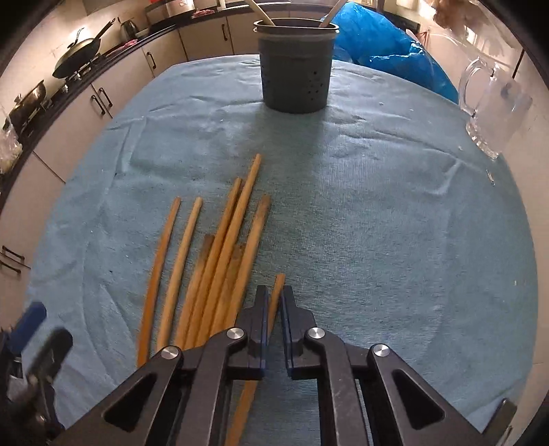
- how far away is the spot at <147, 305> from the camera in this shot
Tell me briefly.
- The camera is separated from the spot at <147, 305> by 12.3cm.
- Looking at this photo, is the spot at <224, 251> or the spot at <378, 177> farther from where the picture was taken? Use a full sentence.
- Depth comparison of the spot at <224, 251> and the spot at <378, 177>: the farther is the spot at <378, 177>.
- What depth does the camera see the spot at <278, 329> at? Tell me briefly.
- The spot at <278, 329> lies at roughly 12.0cm from the camera.
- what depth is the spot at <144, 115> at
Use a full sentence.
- The z-distance from the camera to the spot at <144, 115> is 22.6cm.
